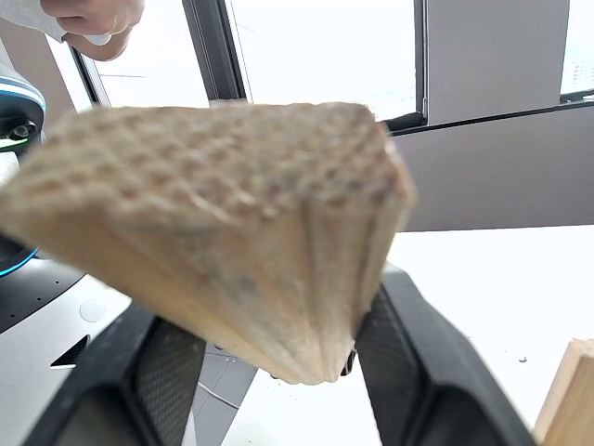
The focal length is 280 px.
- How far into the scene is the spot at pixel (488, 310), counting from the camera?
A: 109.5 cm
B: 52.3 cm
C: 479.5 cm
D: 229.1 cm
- B
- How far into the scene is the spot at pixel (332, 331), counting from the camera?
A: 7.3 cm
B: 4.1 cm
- A
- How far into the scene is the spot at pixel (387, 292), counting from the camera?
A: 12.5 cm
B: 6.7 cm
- B
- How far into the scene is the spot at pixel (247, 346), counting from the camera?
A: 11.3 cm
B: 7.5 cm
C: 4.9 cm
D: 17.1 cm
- B
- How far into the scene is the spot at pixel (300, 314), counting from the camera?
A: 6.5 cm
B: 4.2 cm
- A
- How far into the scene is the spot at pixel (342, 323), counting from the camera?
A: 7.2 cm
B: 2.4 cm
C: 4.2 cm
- A
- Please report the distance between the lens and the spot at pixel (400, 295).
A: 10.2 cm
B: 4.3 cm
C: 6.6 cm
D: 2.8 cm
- C
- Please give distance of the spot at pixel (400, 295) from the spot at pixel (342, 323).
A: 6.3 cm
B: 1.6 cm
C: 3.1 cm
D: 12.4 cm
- B
